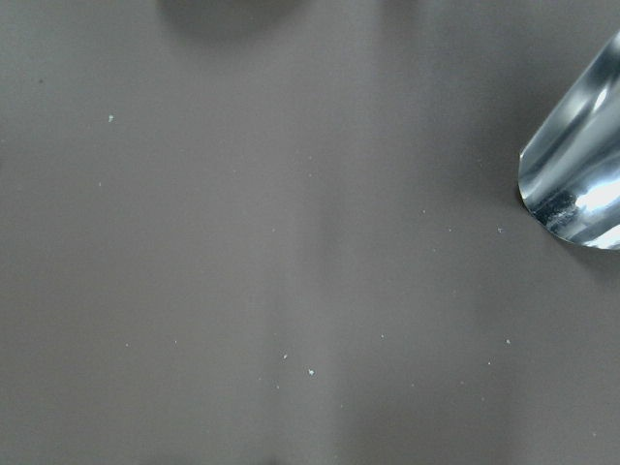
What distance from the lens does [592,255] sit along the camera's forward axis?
24.7cm

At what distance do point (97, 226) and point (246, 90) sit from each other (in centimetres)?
15.7

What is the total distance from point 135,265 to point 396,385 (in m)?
0.21

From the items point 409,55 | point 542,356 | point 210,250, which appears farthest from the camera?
point 210,250

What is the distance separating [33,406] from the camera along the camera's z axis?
0.35 metres

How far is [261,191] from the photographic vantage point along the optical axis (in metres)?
0.31

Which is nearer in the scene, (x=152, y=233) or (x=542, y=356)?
(x=542, y=356)

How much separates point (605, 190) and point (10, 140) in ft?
1.47

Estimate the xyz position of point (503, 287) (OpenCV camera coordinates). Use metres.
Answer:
(0.111, 0.032, 0.259)

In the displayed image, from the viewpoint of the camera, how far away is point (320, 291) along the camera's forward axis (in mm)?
291

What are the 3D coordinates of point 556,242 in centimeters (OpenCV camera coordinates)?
(13.9, 0.7, 25.3)

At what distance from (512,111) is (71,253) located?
33.4 centimetres

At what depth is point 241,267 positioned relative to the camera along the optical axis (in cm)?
30.9

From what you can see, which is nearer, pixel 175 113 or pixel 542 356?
pixel 542 356

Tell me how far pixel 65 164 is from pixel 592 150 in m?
0.37

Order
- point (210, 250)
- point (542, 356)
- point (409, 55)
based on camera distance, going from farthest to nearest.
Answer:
point (210, 250), point (409, 55), point (542, 356)

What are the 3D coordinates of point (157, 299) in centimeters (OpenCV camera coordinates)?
(-11.2, 5.0, 32.7)

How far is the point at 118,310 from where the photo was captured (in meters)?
0.34

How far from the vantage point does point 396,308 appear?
276 mm

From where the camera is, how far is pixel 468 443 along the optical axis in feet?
0.84

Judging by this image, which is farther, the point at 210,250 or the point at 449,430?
the point at 210,250

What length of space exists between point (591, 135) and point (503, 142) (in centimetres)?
4.5

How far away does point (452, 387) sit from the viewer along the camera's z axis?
26.2 centimetres
